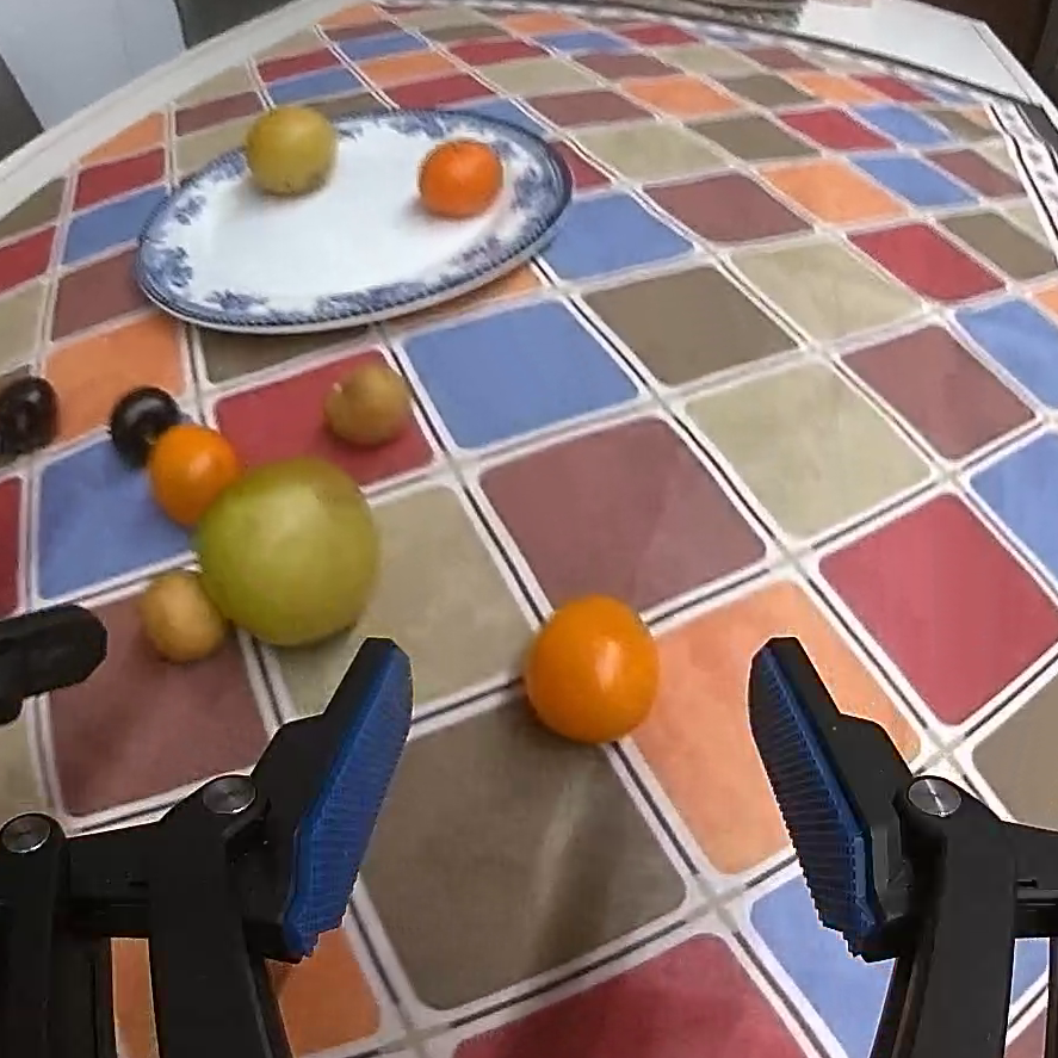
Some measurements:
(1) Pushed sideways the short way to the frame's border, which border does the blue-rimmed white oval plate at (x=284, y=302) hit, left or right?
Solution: left
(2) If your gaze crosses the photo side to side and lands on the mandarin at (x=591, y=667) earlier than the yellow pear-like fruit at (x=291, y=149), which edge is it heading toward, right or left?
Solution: left
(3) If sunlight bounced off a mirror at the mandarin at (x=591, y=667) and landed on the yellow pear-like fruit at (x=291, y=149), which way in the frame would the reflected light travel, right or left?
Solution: left
